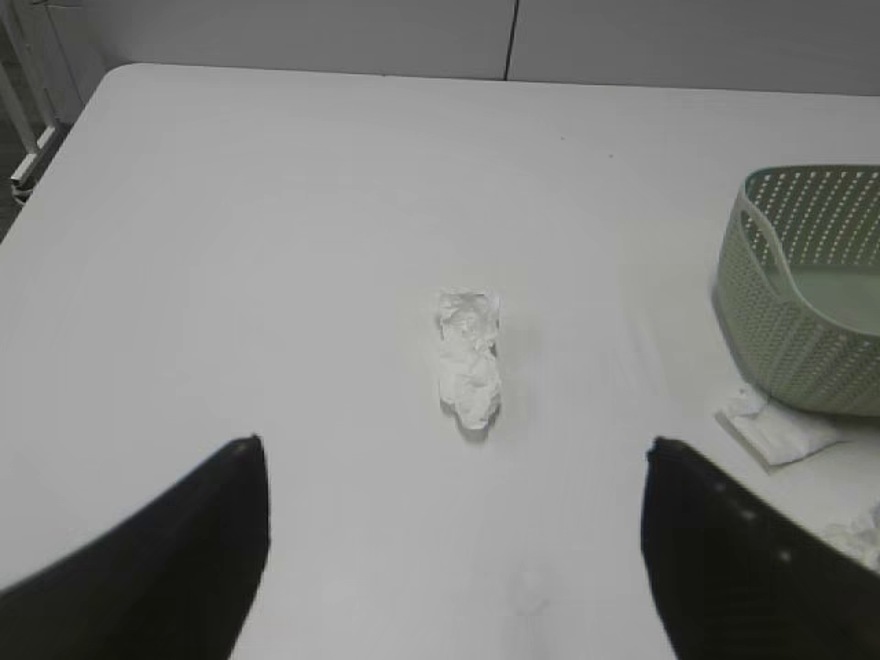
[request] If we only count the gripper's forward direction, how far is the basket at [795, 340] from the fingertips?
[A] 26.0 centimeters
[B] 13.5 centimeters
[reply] [A] 26.0 centimeters
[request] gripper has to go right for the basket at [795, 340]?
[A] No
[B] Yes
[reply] [B] Yes
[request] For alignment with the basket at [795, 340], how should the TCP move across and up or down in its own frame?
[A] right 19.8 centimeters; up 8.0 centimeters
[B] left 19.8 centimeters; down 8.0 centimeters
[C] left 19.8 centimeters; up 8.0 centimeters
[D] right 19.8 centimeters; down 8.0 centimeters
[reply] [D] right 19.8 centimeters; down 8.0 centimeters
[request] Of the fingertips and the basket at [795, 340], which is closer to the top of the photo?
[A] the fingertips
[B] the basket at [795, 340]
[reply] [B] the basket at [795, 340]
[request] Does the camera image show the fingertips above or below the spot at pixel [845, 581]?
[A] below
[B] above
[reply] [B] above
